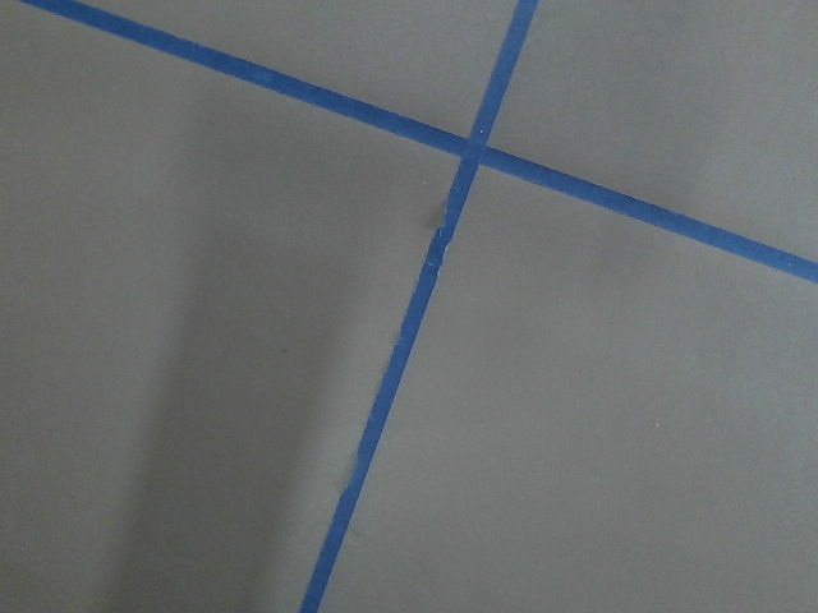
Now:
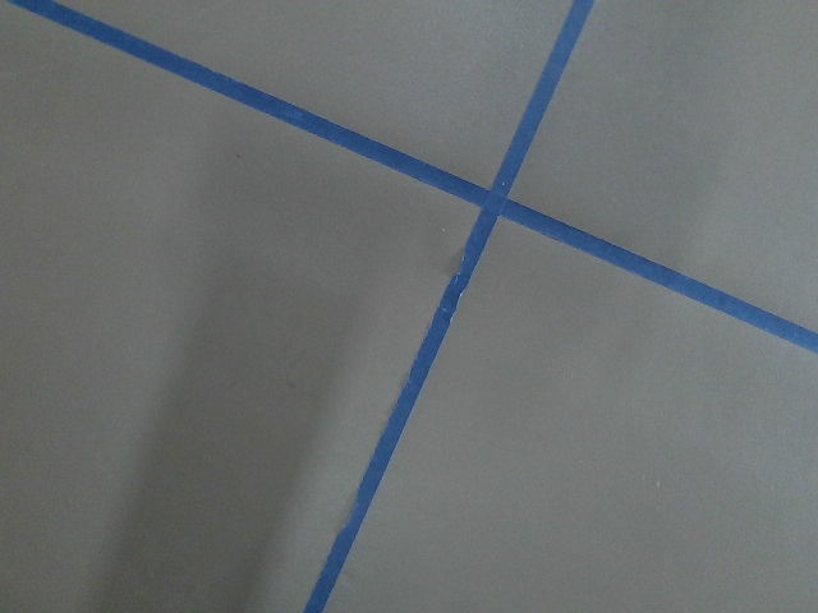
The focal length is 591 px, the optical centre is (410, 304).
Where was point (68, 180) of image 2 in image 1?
[46, 161]
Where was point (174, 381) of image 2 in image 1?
[168, 354]
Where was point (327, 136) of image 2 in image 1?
[300, 95]
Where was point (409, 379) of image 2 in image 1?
[401, 337]
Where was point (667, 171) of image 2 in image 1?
[649, 106]
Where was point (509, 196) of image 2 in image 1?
[488, 143]
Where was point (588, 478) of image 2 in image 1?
[587, 423]
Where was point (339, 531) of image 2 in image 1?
[342, 491]
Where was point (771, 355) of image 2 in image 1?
[766, 287]
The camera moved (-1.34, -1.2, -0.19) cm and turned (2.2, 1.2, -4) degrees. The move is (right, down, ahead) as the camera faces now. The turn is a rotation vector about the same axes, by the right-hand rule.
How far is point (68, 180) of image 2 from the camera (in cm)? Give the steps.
Same point in image 1: (46, 161)
Lens distortion: small
Corrected for the turn = (46, 161) rotated by (-2.2, -1.2, 4) degrees = (42, 158)
Shift in x = 42 - 68 = -26 px
Pixels from centre = 42 - 410 = -368 px
Depth = (focal length × move right - pixels from centre × move ahead) / shift = (591 × (-1.34) - (-368) × (-0.19)) / (-26) = (-791.94 - 69.92) / (-26) = -861.86 / (-26) = 33.1 cm
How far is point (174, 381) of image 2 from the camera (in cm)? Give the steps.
Same point in image 1: (168, 354)
Lens distortion: small
Corrected for the turn = (168, 354) rotated by (-2.2, -1.2, 4) degrees = (149, 360)
Shift in x = 149 - 174 = -25 px
Pixels from centre = 149 - 410 = -261 px
Depth = (focal length × move right - pixels from centre × move ahead) / shift = (591 × (-1.34) - (-261) × (-0.19)) / (-25) = (-791.94 - 49.59) / (-25) = -841.53 / (-25) = 33.7 cm
